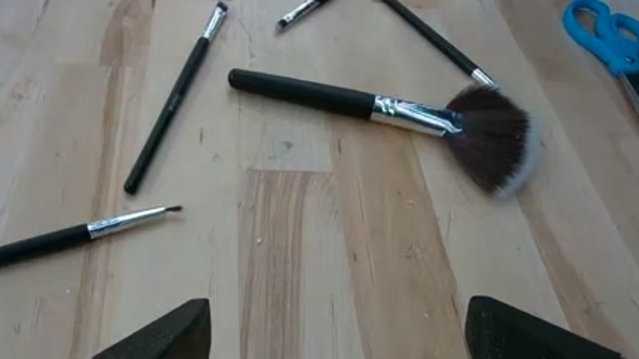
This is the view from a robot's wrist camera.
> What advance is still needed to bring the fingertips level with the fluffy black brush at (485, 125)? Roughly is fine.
Estimated 0.13m.
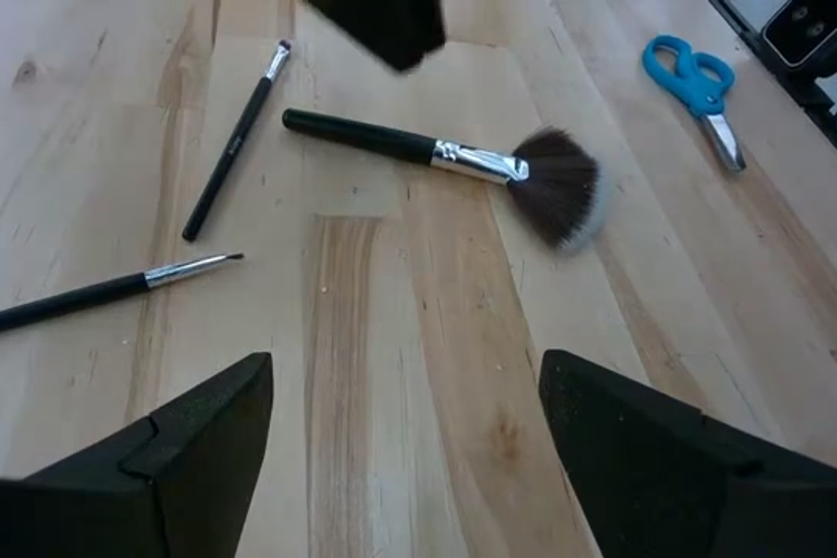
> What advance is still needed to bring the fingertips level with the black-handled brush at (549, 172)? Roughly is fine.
Estimated 0.13m.
